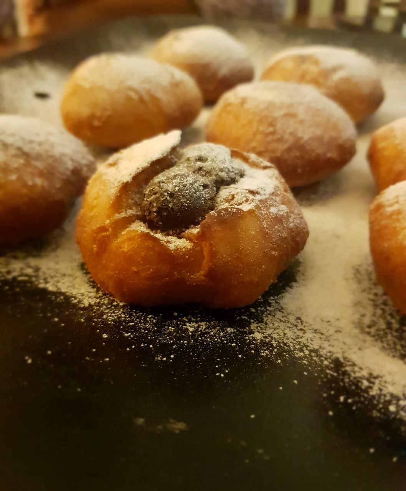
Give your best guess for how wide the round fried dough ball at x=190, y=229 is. ~6.5cm
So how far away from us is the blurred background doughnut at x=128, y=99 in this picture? ~26.3cm
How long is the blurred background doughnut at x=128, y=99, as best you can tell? ~5.6cm
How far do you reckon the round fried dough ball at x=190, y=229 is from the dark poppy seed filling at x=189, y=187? ~1.2cm
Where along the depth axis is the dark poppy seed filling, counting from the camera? ~18.9cm
